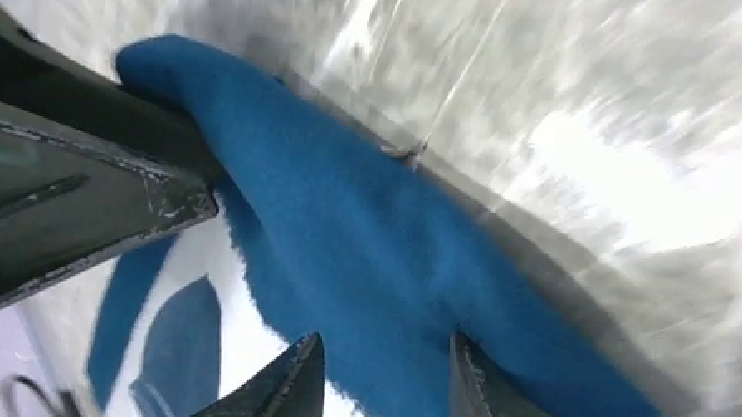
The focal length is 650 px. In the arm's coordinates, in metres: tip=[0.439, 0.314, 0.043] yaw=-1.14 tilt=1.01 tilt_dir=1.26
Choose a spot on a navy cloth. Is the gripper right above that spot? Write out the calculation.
Navy cloth: at (364, 256)
Going straight down, the gripper lands at: (422, 338)
Offset right in the image ~ -0.019 m
Offset up in the image ~ 0.016 m
Image right, in the arm's axes = (cos(yaw), sin(yaw)) = (cos(-1.14), sin(-1.14)) = (0.418, -0.909)
Image up, in the arm's axes = (-sin(yaw), cos(yaw)) = (0.909, 0.418)
Move = offset right * image right + offset up * image up = -0.019 * (0.418, -0.909) + 0.016 * (0.909, 0.418) = (0.007, 0.024) m
Target = tip + move = (0.439, 0.314) + (0.007, 0.024) = (0.446, 0.338) m
Length of the move = sqrt(0.007**2 + 0.024**2) = 0.025 m
Lined up (within 0.02 m)? 0.025 >= 0.02, so no
